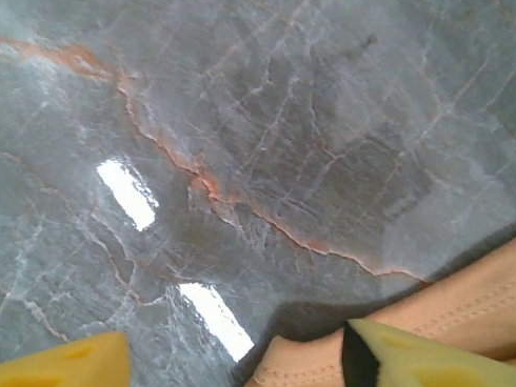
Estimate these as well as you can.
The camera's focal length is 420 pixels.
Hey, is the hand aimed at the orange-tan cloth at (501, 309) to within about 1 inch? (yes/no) No.
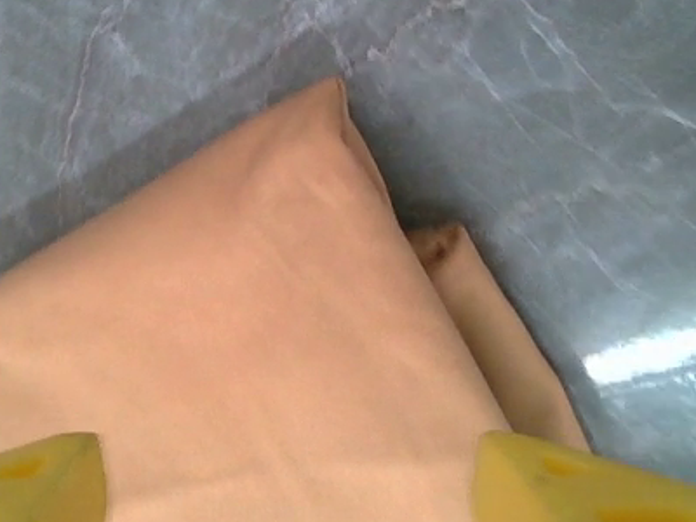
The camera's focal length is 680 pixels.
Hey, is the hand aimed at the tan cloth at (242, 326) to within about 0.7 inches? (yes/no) No.
